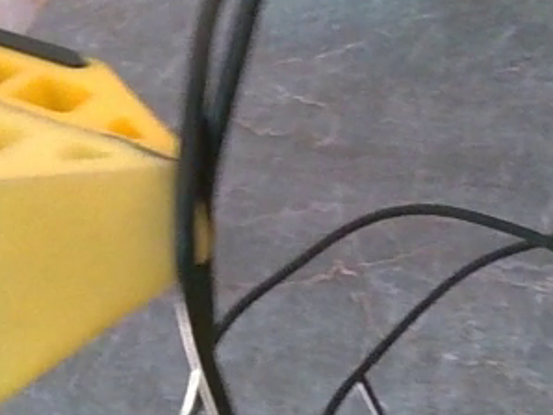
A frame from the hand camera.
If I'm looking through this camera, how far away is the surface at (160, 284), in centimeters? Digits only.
9.7

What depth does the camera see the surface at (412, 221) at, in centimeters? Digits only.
28.8

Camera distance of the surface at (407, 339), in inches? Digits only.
10.4

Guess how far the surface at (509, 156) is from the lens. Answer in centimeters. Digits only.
27.3

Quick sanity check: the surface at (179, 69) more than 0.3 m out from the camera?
Yes.

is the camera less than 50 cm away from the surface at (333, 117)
Yes.

